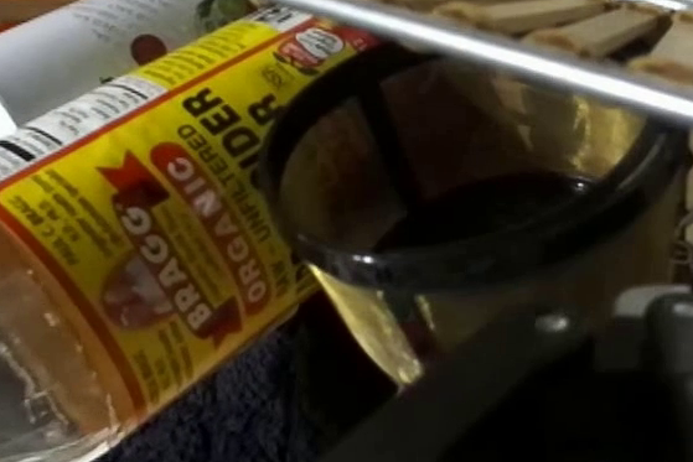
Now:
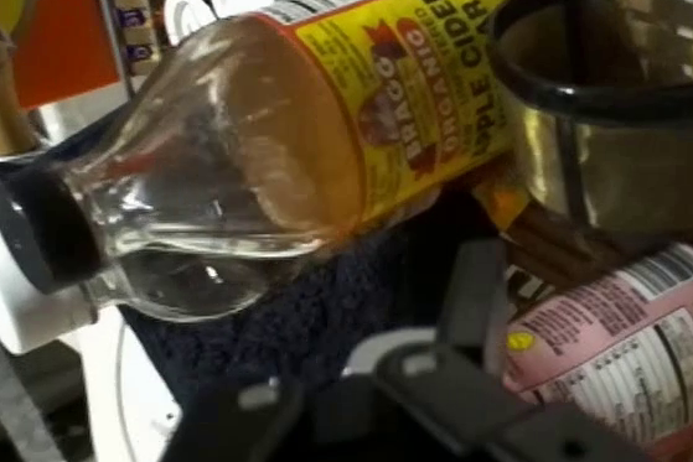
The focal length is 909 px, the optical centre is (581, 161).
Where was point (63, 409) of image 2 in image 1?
out of view
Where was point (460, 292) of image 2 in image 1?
on the gripper
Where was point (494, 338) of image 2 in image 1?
on the gripper
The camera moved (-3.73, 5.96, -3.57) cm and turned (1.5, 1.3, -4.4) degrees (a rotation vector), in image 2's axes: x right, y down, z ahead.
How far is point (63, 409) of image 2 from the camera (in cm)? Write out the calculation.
In image 1: out of view, so can't triangulate
Depth ≈ 88.7 cm
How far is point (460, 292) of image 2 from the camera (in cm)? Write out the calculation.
In image 1: it moves with the camera, so can't triangulate
Depth ≈ 13.4 cm
